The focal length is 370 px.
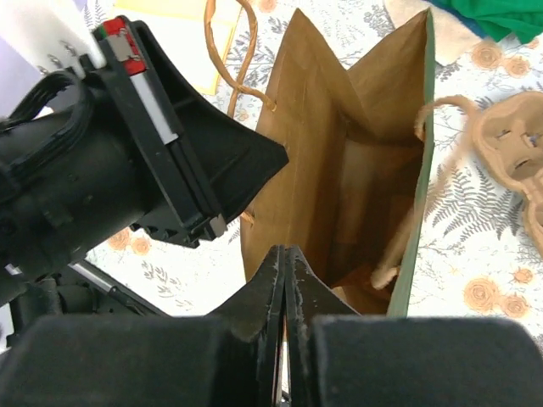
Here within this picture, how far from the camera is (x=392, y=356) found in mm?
31

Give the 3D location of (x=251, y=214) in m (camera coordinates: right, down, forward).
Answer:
(-0.012, 0.007, 0.231)

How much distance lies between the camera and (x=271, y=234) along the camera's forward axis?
253mm

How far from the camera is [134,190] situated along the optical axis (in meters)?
0.157

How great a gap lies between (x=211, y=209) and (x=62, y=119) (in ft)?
0.230

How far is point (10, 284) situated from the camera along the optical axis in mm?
132

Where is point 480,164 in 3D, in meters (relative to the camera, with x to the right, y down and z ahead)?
(0.271, -0.051, 0.462)

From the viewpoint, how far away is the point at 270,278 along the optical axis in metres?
0.106

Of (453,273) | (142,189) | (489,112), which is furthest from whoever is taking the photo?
(453,273)

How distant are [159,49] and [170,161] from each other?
5.0 centimetres

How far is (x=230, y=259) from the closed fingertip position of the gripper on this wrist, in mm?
376

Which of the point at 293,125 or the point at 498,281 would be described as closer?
the point at 293,125

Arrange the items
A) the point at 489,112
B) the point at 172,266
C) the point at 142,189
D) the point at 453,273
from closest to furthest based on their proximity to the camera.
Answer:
the point at 142,189 → the point at 489,112 → the point at 453,273 → the point at 172,266

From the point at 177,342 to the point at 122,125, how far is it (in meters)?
0.132

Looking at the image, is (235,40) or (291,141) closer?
(291,141)

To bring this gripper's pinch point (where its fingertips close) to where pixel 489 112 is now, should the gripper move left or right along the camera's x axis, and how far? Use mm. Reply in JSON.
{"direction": "right", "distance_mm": 250}

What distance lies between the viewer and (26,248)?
130 mm

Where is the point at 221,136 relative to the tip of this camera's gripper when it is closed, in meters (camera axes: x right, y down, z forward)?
(-0.033, -0.056, 0.053)

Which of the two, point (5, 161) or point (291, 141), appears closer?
point (5, 161)

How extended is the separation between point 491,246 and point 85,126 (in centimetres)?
47.2

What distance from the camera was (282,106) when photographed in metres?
0.239

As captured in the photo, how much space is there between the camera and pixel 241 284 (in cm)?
50.8

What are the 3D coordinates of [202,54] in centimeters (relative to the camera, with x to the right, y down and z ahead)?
(-10.3, -22.4, 55.7)

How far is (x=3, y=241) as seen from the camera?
12.5 cm

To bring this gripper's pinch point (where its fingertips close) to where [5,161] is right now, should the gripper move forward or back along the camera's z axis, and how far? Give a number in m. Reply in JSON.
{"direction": "back", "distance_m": 0.019}

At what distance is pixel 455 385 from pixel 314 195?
0.954 ft

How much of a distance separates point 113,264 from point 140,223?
40.4 centimetres
